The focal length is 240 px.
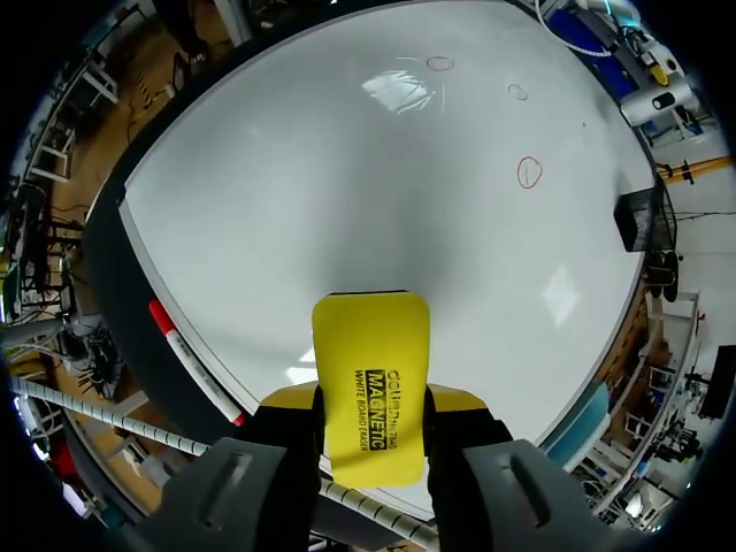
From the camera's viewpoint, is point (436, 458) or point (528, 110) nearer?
point (436, 458)

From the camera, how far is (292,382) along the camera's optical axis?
0.581 ft

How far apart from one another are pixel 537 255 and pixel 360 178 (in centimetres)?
17.8

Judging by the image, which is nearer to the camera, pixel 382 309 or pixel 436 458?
pixel 436 458

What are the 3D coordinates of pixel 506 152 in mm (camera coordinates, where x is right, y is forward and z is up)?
(132, 191, 129)

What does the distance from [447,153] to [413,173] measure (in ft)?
0.13

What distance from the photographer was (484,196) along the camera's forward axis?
0.19 meters

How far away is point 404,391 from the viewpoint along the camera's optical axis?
90 mm

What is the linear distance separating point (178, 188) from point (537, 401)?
0.43 metres

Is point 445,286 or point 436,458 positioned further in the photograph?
point 445,286

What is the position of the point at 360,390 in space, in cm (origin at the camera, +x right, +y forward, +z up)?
(-0.5, 9.0, -4.4)

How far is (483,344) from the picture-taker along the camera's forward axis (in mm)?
191

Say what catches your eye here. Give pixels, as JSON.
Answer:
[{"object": "red marker", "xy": [162, 316]}]

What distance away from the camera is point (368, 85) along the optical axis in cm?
17.8

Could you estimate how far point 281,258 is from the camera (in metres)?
0.17

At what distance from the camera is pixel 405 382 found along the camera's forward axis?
90 millimetres

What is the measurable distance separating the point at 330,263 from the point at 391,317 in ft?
0.32

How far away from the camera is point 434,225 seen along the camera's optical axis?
0.18m
